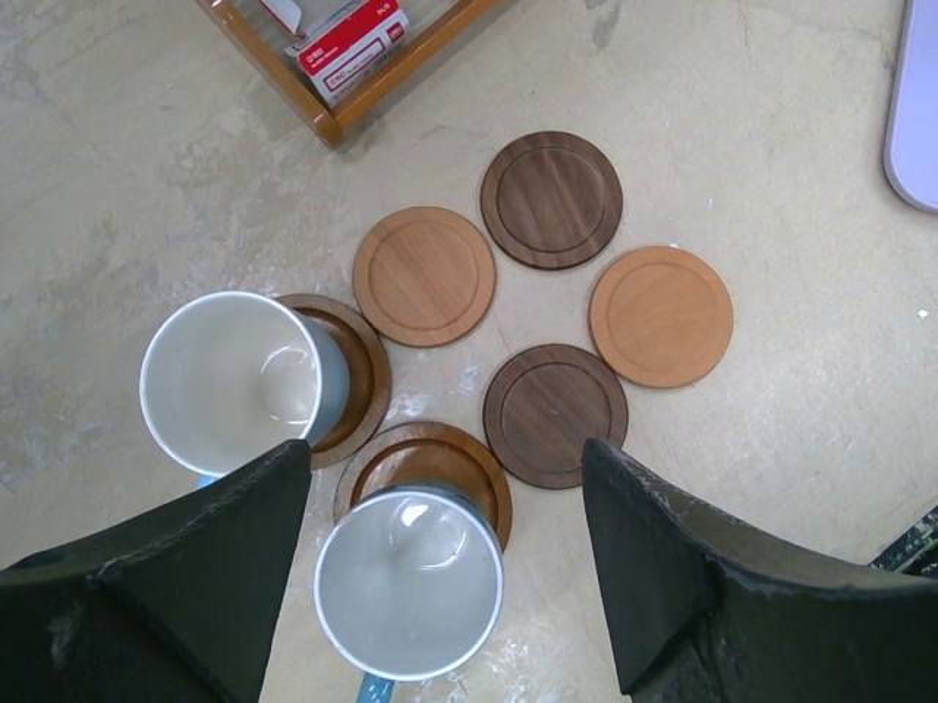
in this photo, which way does the red-and-white box at (x=343, y=47) have to slide to end up at the dark coaster at (x=551, y=191): right or left?
Answer:
Right.
Should the gripper translate right or left in the image frame to increase separation from the orange coaster at (x=425, y=264)?
Answer:
Right.
Hey, if I nudge the gripper 29 centimetres forward, are the fingertips going to end up short of the orange coaster at (x=425, y=264)? Return a boolean.
Answer:
False
